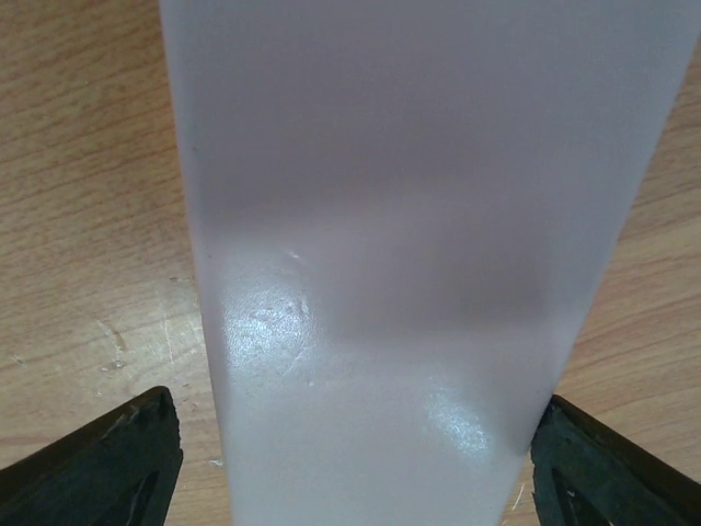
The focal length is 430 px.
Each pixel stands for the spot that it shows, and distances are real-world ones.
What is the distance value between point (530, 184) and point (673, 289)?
3.12 inches

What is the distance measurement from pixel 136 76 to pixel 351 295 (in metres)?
0.06

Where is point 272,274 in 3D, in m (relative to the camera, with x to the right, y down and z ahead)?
(-0.012, 0.002, 0.066)

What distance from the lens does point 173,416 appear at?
0.318 ft

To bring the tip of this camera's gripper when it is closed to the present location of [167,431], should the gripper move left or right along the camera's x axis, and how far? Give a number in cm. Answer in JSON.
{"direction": "left", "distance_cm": 4.2}

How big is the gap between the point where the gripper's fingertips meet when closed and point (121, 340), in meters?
0.06

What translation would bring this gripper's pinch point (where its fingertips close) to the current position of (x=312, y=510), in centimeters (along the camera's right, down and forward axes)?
(-1.0, 2.5, 0.2)

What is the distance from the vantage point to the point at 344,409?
0.08 metres

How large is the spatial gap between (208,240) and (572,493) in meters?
0.08

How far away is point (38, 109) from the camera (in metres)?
0.08

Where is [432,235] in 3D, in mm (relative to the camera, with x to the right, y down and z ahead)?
(12, -4, 65)

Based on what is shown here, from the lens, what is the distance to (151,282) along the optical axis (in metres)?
0.10

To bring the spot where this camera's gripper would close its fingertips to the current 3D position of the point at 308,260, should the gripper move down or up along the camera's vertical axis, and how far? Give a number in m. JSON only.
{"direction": "up", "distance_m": 0.033}

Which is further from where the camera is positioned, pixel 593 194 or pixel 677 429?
pixel 677 429

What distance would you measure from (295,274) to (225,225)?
13 millimetres

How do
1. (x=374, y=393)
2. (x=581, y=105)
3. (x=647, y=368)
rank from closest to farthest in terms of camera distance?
(x=581, y=105) → (x=374, y=393) → (x=647, y=368)

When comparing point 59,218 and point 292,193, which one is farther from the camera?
point 59,218

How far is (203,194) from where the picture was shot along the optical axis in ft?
0.20

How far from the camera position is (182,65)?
0.05 m

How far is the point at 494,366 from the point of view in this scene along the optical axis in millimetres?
79

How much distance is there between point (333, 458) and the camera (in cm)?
8.8

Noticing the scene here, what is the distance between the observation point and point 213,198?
0.06 metres

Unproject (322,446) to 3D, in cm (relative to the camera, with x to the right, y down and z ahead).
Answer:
(-0.6, 3.8, 8.7)

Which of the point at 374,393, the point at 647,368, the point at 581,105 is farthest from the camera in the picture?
the point at 647,368

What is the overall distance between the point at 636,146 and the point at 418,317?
4.1cm
